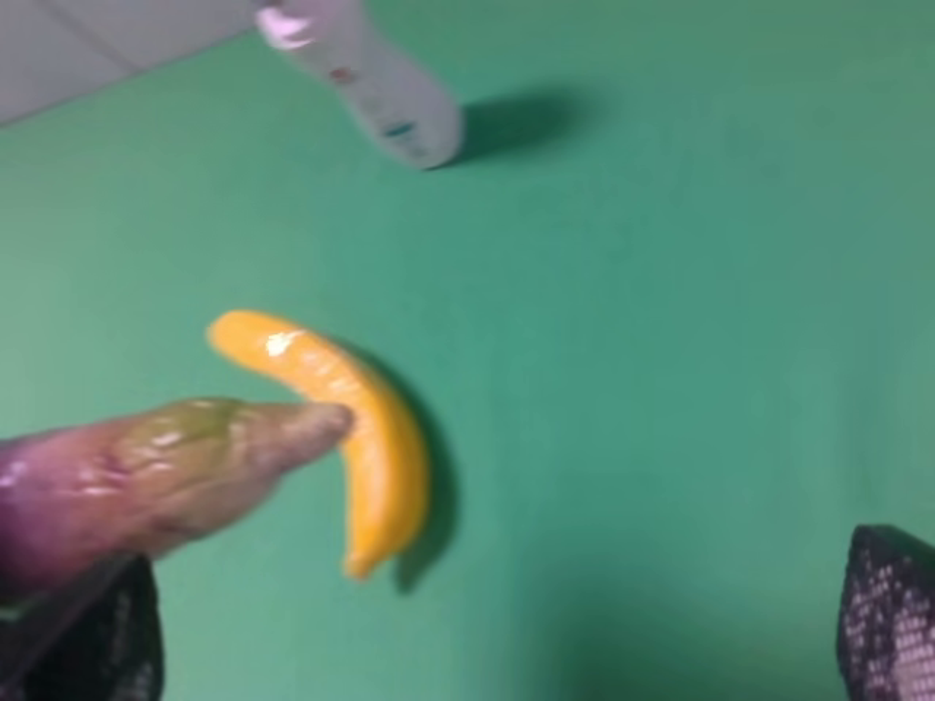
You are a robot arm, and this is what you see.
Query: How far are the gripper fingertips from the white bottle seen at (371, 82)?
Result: about 14.5 inches
